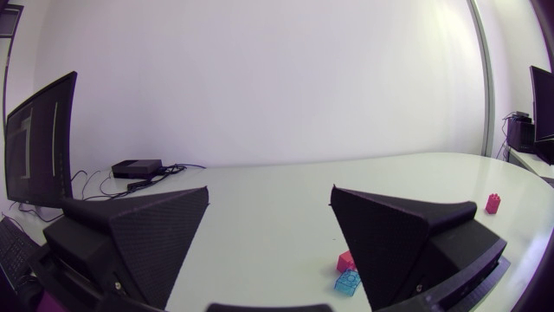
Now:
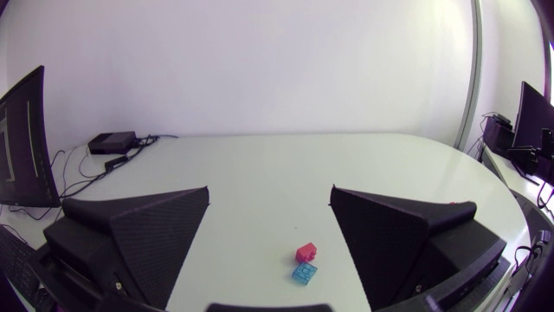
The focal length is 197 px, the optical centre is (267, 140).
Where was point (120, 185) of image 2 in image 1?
hidden
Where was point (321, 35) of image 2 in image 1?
[341, 60]
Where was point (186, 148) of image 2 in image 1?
[214, 176]
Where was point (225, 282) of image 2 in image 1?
[252, 296]
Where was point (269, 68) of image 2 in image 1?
[295, 95]
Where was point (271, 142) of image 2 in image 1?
[301, 169]
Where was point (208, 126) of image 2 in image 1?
[236, 157]
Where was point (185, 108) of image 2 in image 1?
[214, 138]
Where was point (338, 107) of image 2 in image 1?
[364, 131]
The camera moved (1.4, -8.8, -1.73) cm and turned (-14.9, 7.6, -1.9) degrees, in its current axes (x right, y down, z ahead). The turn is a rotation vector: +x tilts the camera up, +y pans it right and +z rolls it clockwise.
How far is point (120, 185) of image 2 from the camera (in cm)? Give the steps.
Match in image 1: hidden, so can't triangulate
Depth by eye: about 48.2 cm
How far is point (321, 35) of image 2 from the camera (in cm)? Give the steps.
Match in image 1: (341, 60)
Lens distortion: too large to triangulate
Depth by eye: about 65.9 cm
